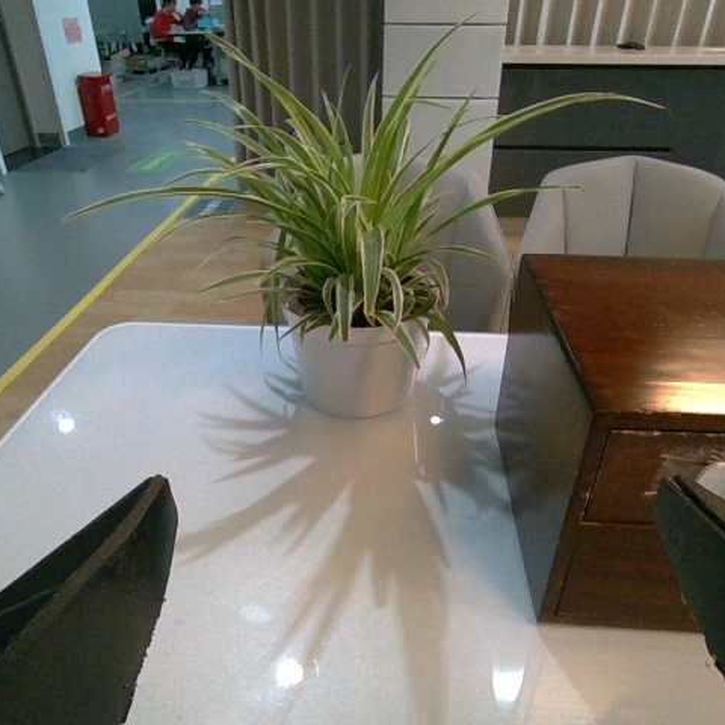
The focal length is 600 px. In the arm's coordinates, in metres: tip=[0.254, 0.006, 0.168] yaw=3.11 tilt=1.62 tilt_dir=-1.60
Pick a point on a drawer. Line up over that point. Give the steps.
Drawer: pixel (638, 459)
Going straight down, the gripper lands: below the image
Error right in the image ≈ 0.168 m
Error up in the image ≈ 0.219 m
Image right, in the arm's axes = (cos(yaw), sin(yaw)) = (cos(3.11), sin(3.11)) = (-1.000, 0.032)
Image up, in the arm's axes = (-sin(yaw), cos(yaw)) = (-0.032, -1.000)
Move = error right * image right + error up * image up = 0.168 * (-1.000, 0.032) + 0.219 * (-0.032, -1.000) = (-0.175, -0.214) m
Goal = tip + move = (0.254, 0.006) + (-0.175, -0.214) = (0.079, -0.208) m
Distance to move = sqrt((-0.175)^2 + (-0.214)^2) = 0.276 m
Lined up before the move (within 0.02 m)? 0.276 >= 0.02, so no
